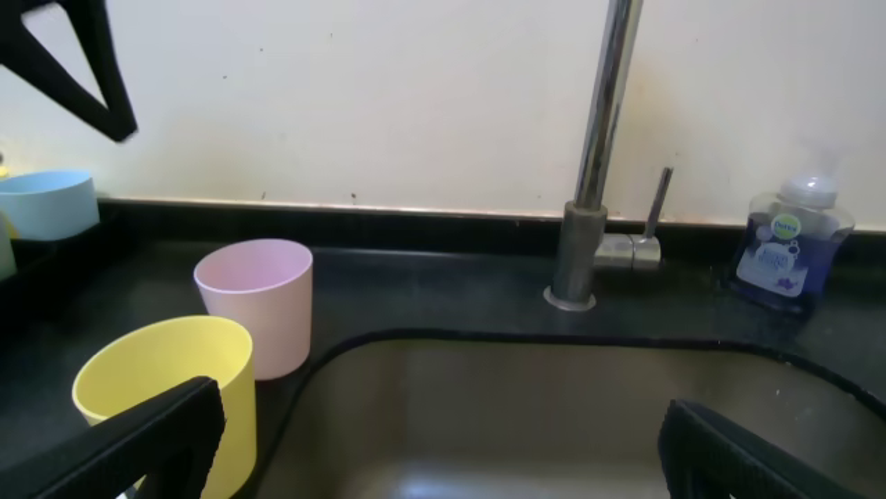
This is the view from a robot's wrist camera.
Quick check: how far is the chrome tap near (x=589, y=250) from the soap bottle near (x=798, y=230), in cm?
About 19.7 cm.
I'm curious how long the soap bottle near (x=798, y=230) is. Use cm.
About 12.3 cm.
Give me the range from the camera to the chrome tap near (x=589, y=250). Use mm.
About 391 mm.
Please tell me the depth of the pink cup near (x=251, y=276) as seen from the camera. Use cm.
About 33.4 cm.
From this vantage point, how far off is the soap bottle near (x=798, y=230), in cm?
About 40.7 cm.
